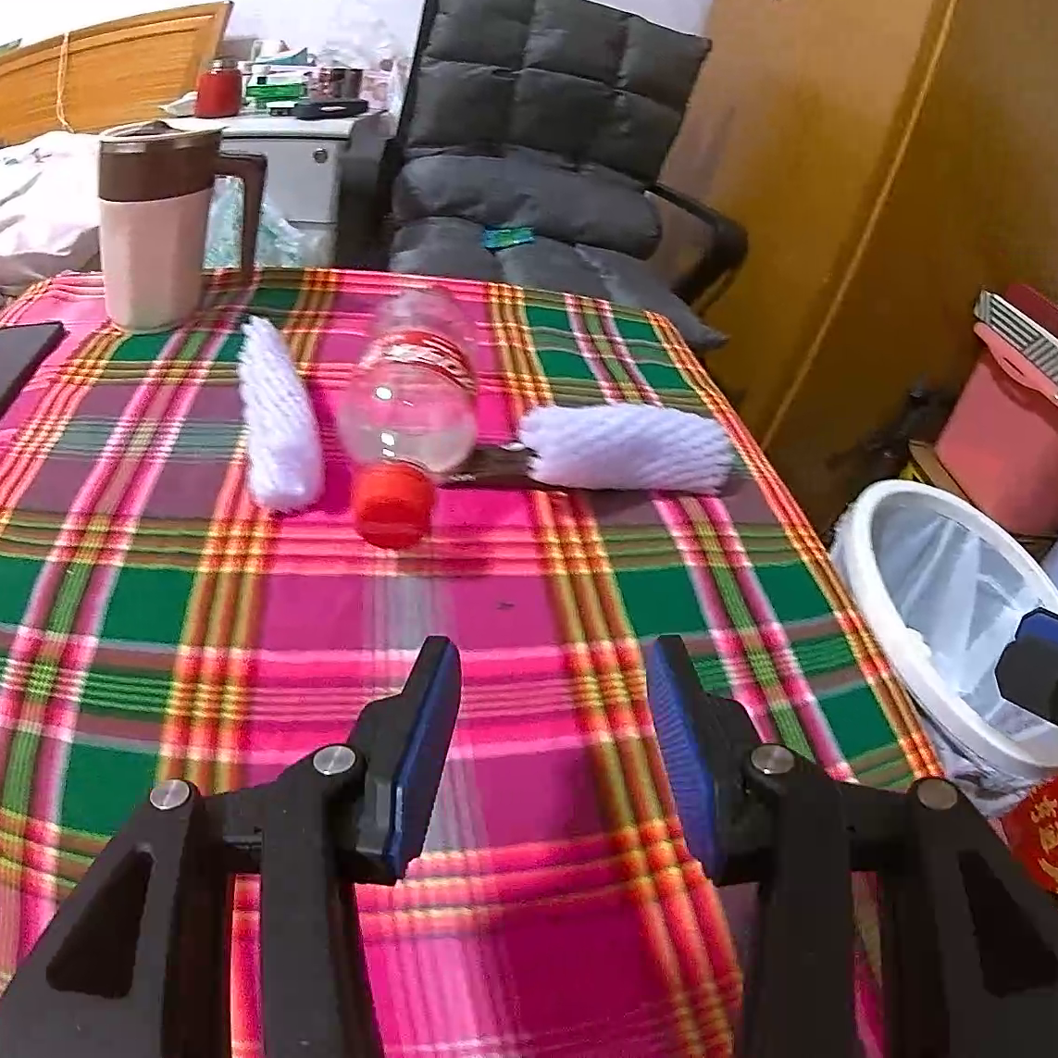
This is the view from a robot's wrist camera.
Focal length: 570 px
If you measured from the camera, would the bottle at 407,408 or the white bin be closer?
The bottle

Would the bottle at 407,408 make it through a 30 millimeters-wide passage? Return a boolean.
False

